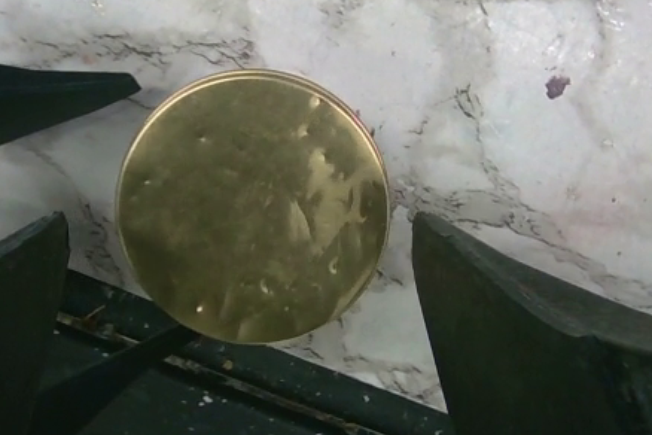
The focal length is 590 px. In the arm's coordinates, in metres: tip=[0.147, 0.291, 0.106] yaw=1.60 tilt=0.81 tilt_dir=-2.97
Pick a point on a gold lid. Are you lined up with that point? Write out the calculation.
Gold lid: at (253, 183)
Where the gripper would land if lowered straight down: (254, 213)
Error right in the picture: about 0.000 m
Error up in the picture: about 0.009 m
Picture right, in the arm's axes = (cos(yaw), sin(yaw)) = (cos(1.60), sin(1.60)) = (-0.029, 1.000)
Picture up, in the arm's axes = (-sin(yaw), cos(yaw)) = (-1.000, -0.029)
Move = error right * picture right + error up * picture up = 0.000 * (-0.029, 1.000) + 0.009 * (-1.000, -0.029) = (-0.009, 0.000) m
Goal = tip + move = (0.147, 0.291) + (-0.009, 0.000) = (0.138, 0.291) m
Distance to move = sqrt((-0.009)^2 + 0.000^2) = 0.009 m
Lined up (within 0.02 m)? 0.009 < 0.02, so yes
